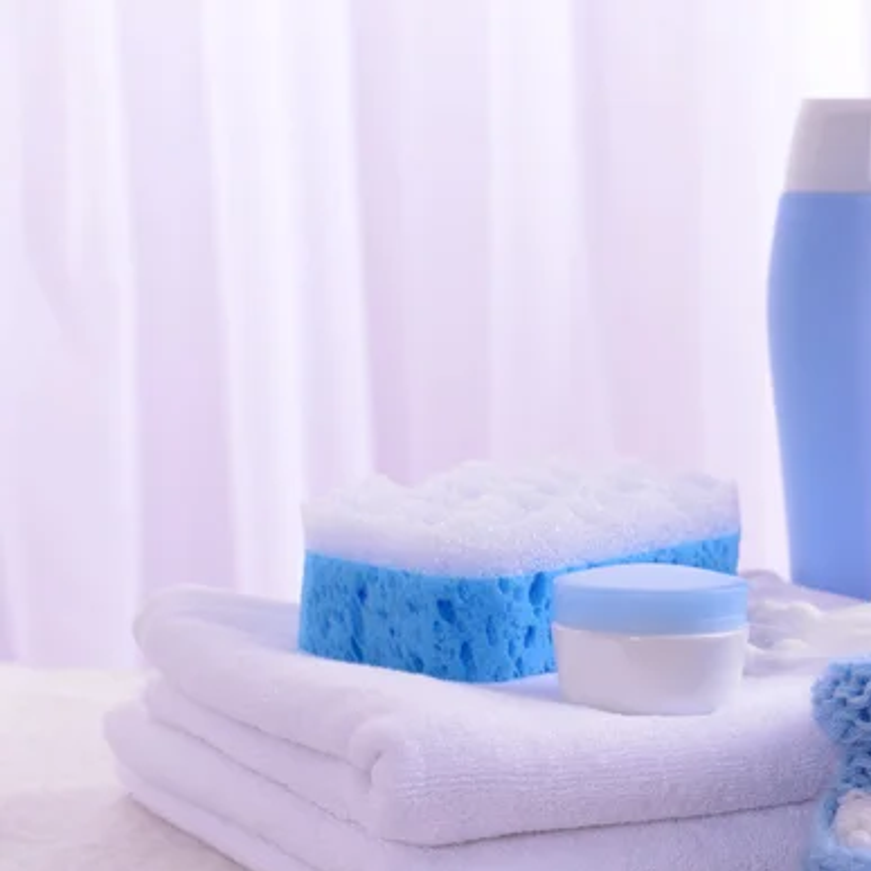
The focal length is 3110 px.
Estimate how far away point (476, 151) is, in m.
1.428
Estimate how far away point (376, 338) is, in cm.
145.3
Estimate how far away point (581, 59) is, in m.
1.415
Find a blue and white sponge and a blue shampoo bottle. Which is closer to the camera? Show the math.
Blue and white sponge: pixel (489, 557), depth ≈ 92.3 cm
Blue shampoo bottle: pixel (856, 307), depth ≈ 109.8 cm
Compare the depths: 92.3 < 109.8
Answer: blue and white sponge
